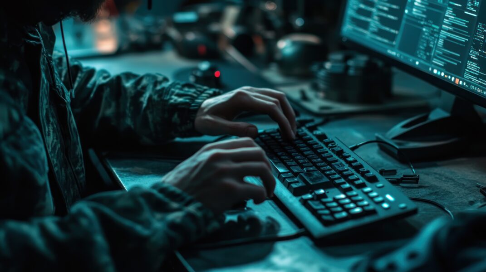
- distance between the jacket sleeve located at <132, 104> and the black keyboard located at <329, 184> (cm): 43.3
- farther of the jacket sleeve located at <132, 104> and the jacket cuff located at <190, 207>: jacket sleeve
